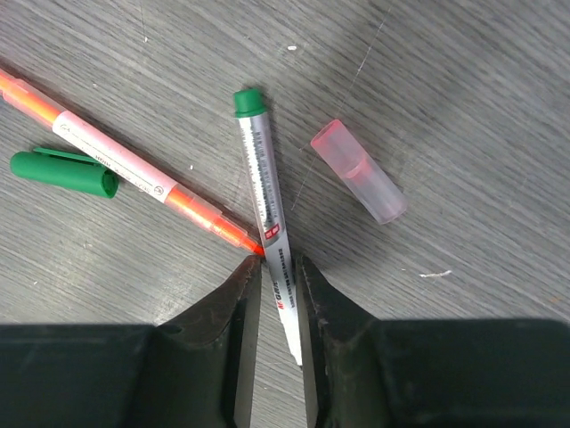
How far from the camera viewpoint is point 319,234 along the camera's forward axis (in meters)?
0.14

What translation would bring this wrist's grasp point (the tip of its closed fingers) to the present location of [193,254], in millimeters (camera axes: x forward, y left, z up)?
(8, 37, 1)

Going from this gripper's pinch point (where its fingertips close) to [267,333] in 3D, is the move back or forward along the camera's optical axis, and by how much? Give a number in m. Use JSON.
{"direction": "forward", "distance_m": 0.025}

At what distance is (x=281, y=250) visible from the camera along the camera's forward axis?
0.459 feet

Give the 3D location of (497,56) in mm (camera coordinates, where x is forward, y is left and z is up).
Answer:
(103, -65, 48)

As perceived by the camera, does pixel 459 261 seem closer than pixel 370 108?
No

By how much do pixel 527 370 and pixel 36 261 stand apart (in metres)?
0.21

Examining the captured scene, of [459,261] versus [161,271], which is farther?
[161,271]

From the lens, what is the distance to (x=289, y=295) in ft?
0.49

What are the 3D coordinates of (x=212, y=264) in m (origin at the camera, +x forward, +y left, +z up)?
(0.159, 0.031, -0.021)

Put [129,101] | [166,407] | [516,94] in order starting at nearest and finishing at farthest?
[166,407] < [516,94] < [129,101]

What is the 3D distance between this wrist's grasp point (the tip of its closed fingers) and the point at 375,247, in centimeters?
4.2

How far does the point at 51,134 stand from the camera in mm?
140

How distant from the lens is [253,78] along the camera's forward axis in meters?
0.12

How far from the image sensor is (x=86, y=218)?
158 mm

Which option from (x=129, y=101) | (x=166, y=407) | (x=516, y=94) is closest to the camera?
(x=166, y=407)

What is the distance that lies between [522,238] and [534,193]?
1.8cm

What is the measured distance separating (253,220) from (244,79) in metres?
0.05

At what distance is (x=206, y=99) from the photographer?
0.12 meters

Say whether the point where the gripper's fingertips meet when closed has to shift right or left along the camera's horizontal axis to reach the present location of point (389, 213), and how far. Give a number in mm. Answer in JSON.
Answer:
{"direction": "right", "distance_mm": 40}

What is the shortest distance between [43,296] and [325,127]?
0.18 metres

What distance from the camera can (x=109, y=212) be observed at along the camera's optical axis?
154 mm

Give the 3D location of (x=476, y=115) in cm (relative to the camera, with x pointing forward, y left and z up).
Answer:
(11.1, -6.3, 3.3)

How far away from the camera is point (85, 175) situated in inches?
5.33

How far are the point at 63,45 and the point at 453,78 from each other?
132 mm

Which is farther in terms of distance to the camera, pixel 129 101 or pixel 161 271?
pixel 161 271

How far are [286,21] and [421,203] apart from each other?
0.08 meters
